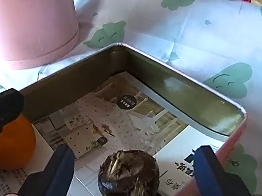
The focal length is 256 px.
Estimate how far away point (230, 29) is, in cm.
29.9
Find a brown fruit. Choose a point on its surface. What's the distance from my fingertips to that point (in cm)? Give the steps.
Where the fingertips would meet: pixel (134, 154), depth ≈ 12.9 cm
Brown fruit: pixel (129, 174), depth ≈ 16.1 cm
Ahead = object depth − fingertip depth = 16.1 − 12.9 = 3.2 cm
Right of the fingertips ≈ -0.3 cm
Down from the fingertips ≈ 2.3 cm
Distance = √(ahead² + right² + down²) = √(3.2² + (-0.3)² + 2.3²) = 4.0 cm
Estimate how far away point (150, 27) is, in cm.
33.8
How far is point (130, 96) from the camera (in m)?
0.258
